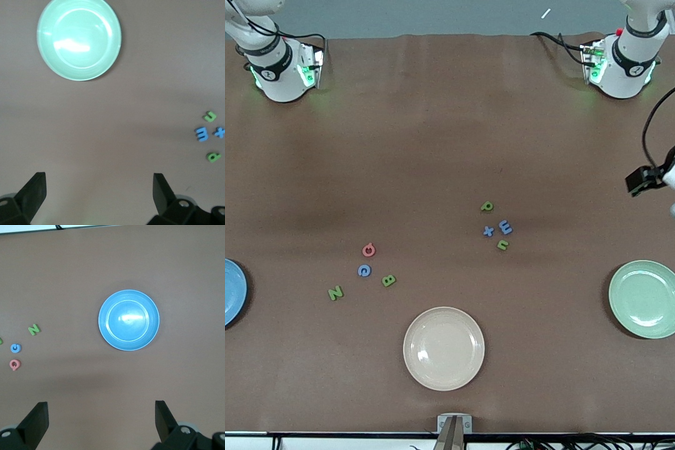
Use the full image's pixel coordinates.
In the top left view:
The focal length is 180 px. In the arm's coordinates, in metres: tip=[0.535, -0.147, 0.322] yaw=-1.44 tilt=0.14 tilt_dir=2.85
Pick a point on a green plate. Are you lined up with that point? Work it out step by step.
Green plate: pixel (78, 40)
Going straight down, the gripper lands at: (114, 110)
Gap right in the picture: about -0.083 m
Gap up in the picture: about 0.182 m
Picture right, in the arm's axes = (cos(yaw), sin(yaw)) = (cos(-1.44), sin(-1.44)) = (0.130, -0.991)
Picture up, in the arm's axes = (-sin(yaw), cos(yaw)) = (0.991, 0.130)
Move = gap right * picture right + gap up * picture up = -0.083 * (0.130, -0.991) + 0.182 * (0.991, 0.130) = (0.170, 0.106) m
New position = tip + move = (0.535, -0.147) + (0.170, 0.106) = (0.705, -0.041) m
Length of the move = sqrt(0.170^2 + 0.106^2) = 0.200 m
Lined up (within 0.02 m)? 0.200 >= 0.02, so no
